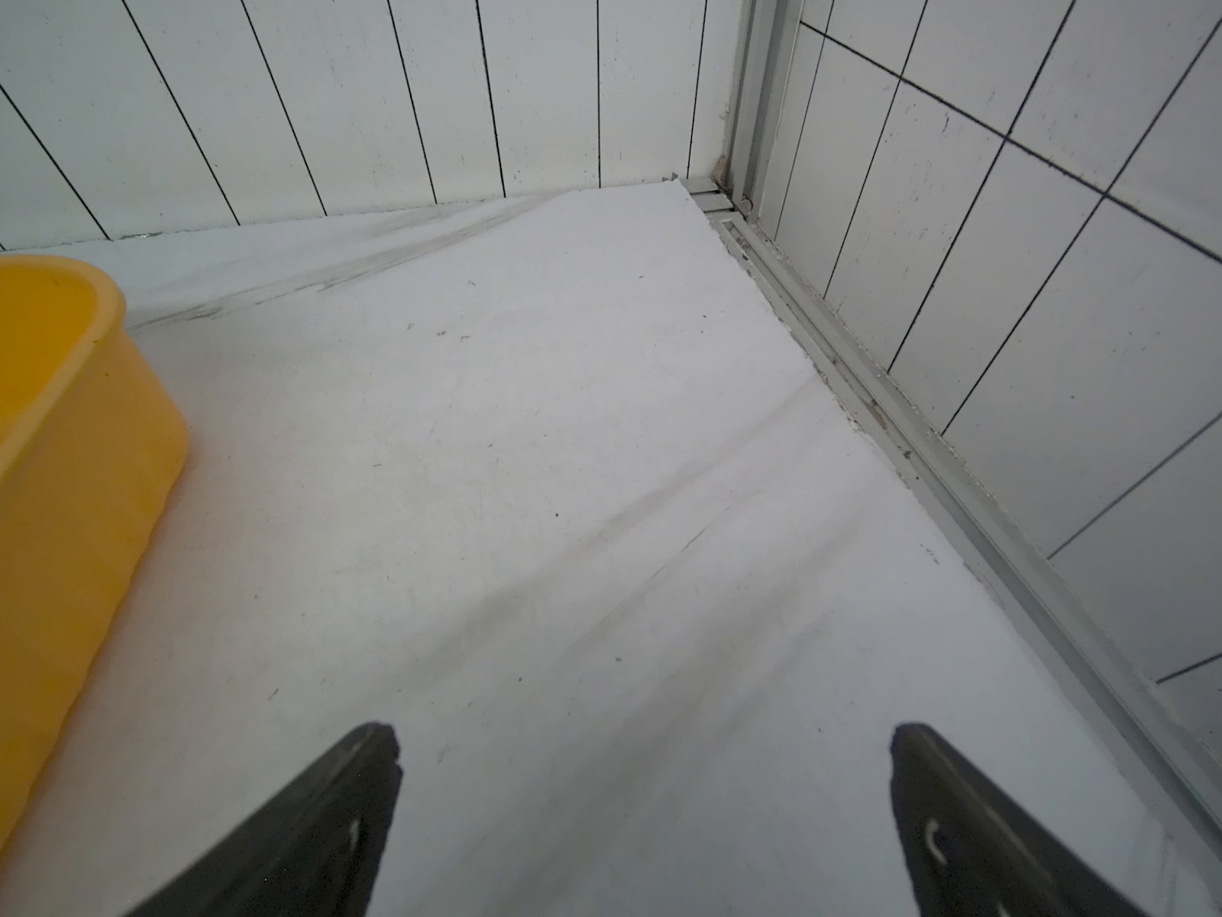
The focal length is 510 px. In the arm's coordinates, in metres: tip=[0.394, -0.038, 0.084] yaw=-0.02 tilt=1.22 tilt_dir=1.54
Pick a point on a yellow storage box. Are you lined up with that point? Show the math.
Yellow storage box: at (55, 418)
Where the gripper would land, going straight down: (635, 831)
Offset right in the image ≈ -0.171 m
Offset up in the image ≈ 0.079 m
Image right, in the arm's axes = (cos(yaw), sin(yaw)) = (cos(-0.02), sin(-0.02)) = (1.000, -0.020)
Image up, in the arm's axes = (-sin(yaw), cos(yaw)) = (0.020, 1.000)
Move = offset right · image right + offset up · image up = -0.171 · (1.000, -0.020) + 0.079 · (0.020, 1.000) = (-0.169, 0.082) m
Target = tip + move = (0.394, -0.038) + (-0.169, 0.082) = (0.225, 0.044) m
Length of the move = √((-0.169)² + 0.082²) = 0.188 m
Lined up (within 0.02 m)? 0.188 ≥ 0.02, so no
